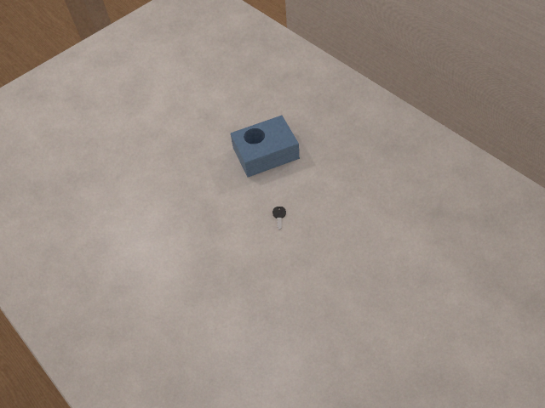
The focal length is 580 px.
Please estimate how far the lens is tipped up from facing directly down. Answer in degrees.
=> about 35 deg
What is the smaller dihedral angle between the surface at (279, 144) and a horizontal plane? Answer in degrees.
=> about 1 deg
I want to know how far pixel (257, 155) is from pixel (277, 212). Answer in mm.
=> about 99 mm
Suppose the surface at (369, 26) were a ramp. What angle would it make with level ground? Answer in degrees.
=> about 90 deg
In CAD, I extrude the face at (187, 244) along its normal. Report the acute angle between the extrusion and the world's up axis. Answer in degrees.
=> about 0 deg
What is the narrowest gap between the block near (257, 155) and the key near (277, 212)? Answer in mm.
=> about 75 mm
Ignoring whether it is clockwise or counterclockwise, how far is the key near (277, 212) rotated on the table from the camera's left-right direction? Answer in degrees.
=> about 89 deg
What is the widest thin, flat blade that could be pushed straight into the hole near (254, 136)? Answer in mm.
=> about 35 mm
